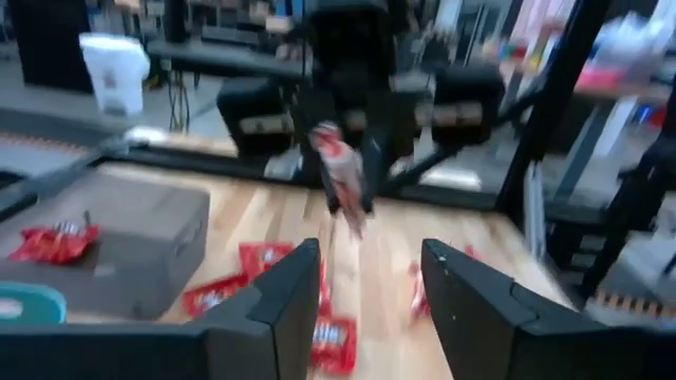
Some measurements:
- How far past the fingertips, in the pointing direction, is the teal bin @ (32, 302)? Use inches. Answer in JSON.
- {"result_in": 4.3}
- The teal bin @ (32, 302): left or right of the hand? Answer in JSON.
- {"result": "left"}
